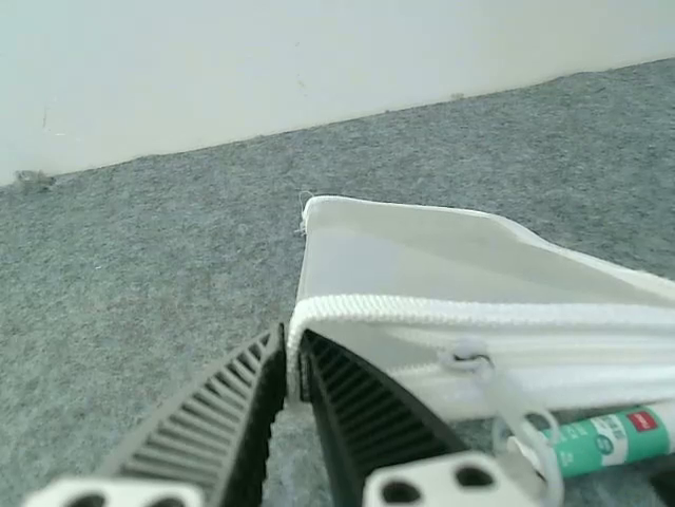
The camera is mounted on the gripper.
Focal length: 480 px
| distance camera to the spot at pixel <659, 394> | 17 cm |
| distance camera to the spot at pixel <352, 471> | 8 cm |
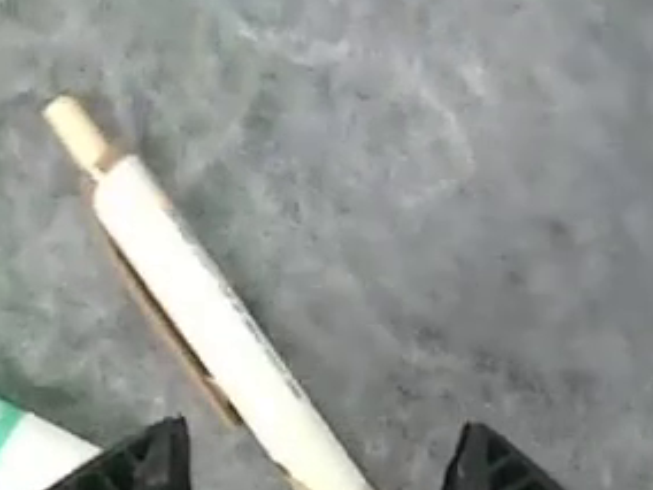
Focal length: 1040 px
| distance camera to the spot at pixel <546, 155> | 19 cm |
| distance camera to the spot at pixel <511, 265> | 19 cm |
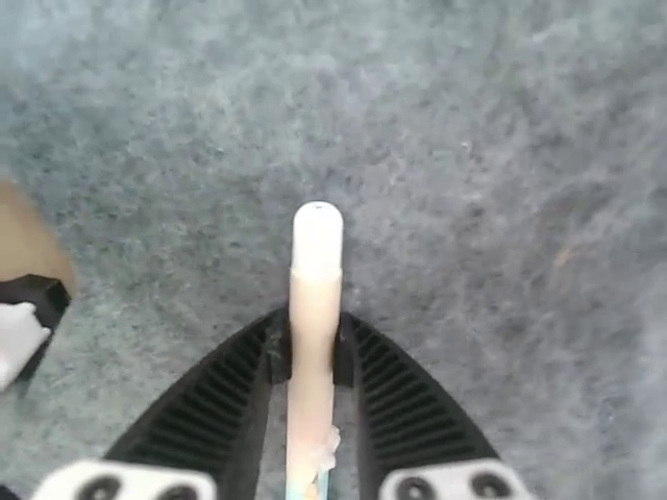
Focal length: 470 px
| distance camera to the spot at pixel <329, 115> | 11 cm |
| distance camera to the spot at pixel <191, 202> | 11 cm |
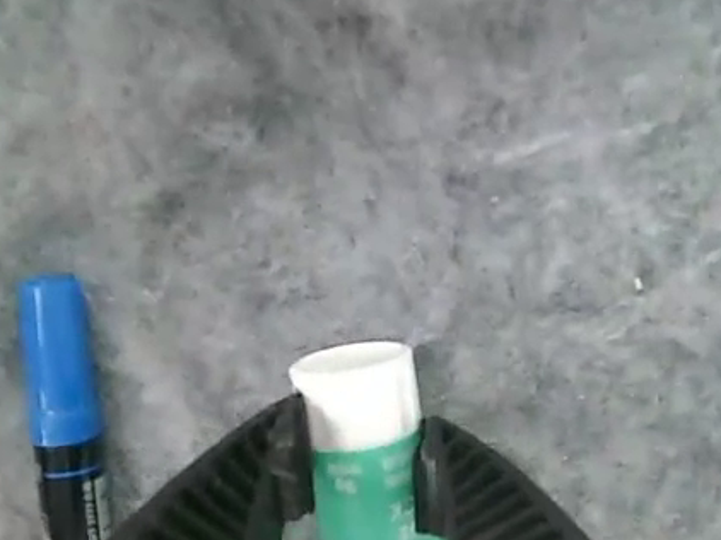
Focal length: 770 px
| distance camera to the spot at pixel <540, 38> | 13 cm |
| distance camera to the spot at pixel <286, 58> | 13 cm |
